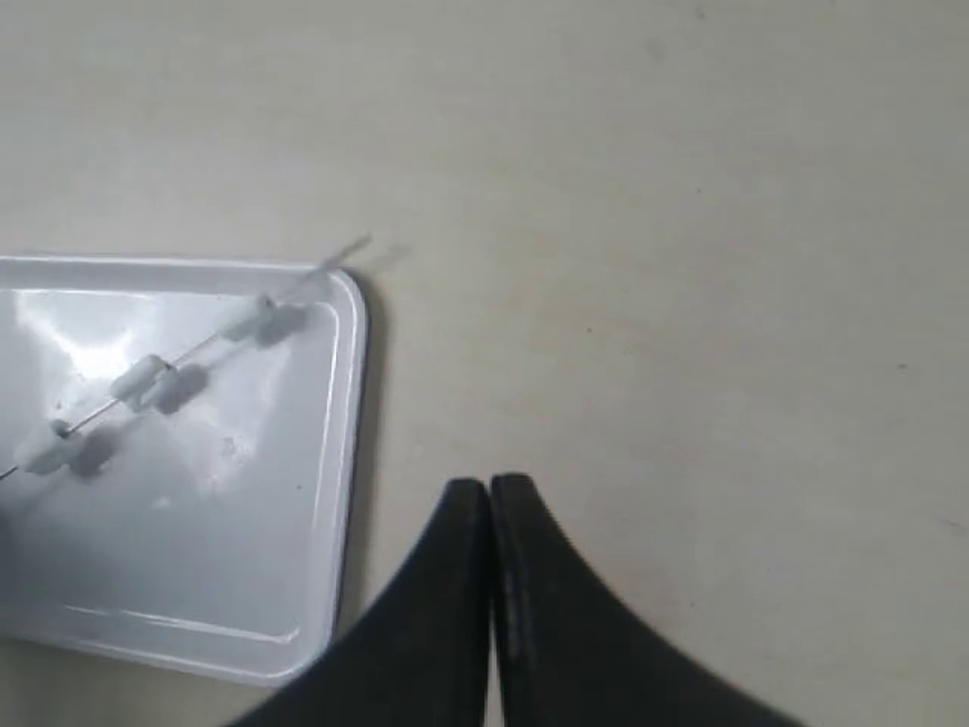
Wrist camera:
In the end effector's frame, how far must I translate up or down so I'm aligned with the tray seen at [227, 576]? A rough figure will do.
Down by 16cm

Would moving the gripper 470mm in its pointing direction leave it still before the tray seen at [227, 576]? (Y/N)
N

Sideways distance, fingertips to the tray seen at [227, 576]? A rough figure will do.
Left by 12cm

